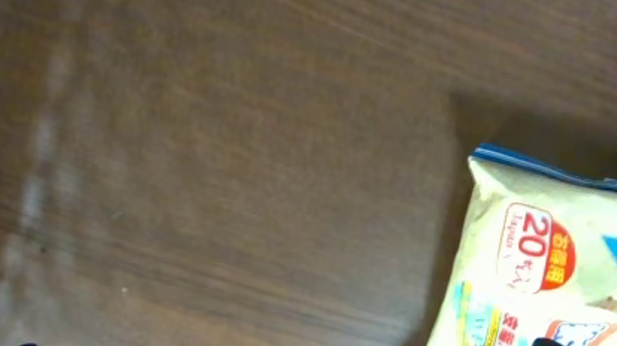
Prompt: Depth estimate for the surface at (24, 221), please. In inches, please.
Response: 10.5 in

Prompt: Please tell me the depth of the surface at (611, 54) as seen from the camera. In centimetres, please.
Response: 24.6 cm

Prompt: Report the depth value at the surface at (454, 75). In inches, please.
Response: 9.8 in

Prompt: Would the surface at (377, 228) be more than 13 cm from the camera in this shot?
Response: yes

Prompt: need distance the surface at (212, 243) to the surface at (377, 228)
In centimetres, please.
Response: 9.1 cm

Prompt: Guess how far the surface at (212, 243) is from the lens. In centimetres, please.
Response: 26.7 cm

